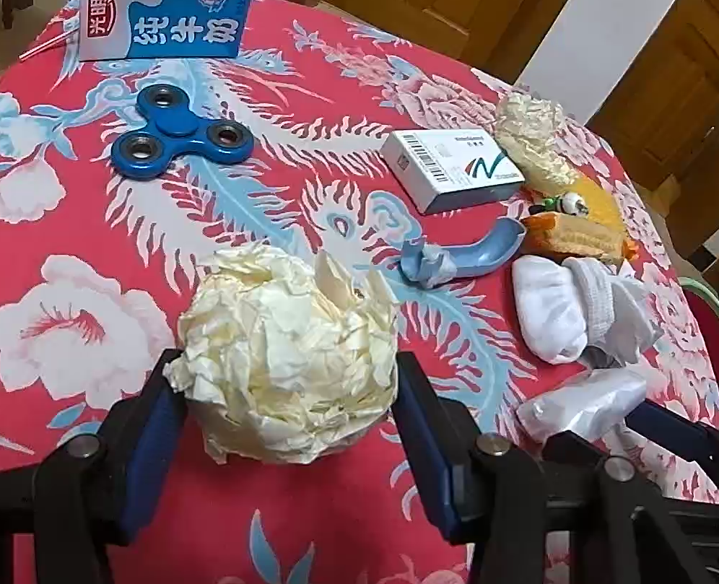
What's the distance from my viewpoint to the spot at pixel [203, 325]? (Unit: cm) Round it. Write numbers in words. Ten centimetres
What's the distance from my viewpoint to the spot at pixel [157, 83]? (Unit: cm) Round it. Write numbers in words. Twenty-two centimetres
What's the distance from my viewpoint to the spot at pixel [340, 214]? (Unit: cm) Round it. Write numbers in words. Twenty-two centimetres
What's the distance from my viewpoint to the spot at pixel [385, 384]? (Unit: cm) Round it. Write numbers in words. Eleven centimetres
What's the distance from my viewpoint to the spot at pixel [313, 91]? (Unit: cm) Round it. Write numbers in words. Twenty-seven centimetres
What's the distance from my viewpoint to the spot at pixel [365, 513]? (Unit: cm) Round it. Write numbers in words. Fifteen centimetres
